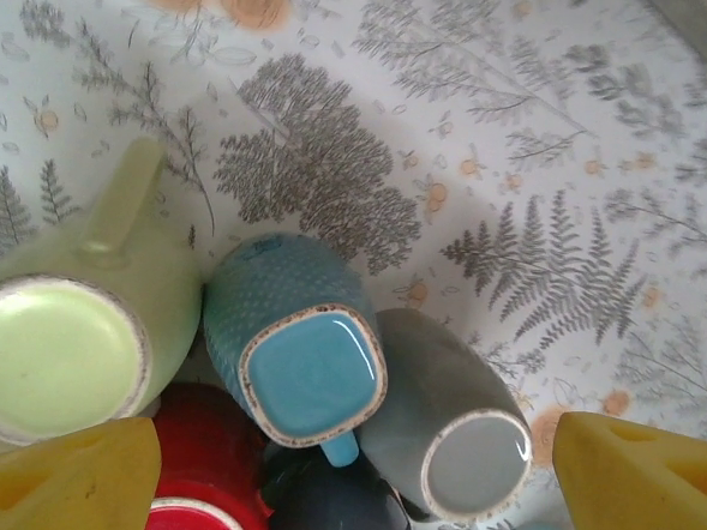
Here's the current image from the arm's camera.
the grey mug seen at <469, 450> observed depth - 19.0 cm.
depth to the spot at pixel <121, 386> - 14.8 cm.
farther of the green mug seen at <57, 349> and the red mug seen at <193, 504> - The red mug.
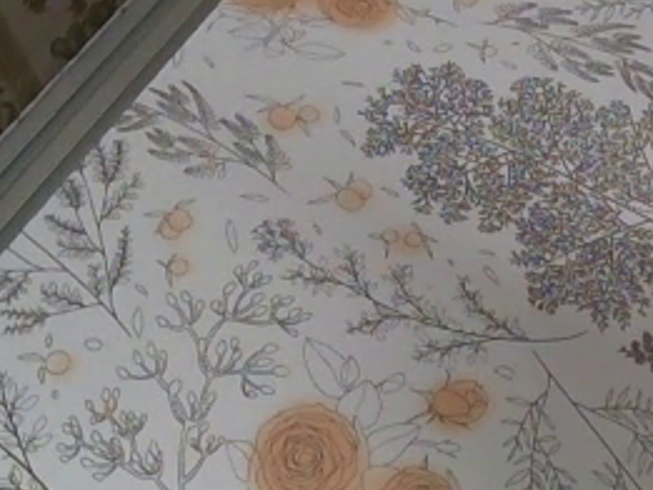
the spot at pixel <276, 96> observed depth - 41.1 cm.
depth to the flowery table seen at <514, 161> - 38.9 cm.
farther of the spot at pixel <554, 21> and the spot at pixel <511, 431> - The spot at pixel <554, 21>.
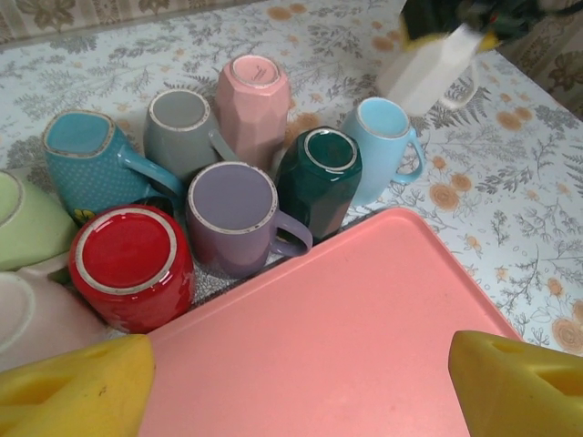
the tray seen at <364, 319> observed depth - 35.0 cm.
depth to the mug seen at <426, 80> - 40.5 cm.
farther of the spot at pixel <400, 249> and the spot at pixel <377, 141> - The spot at pixel <400, 249>.
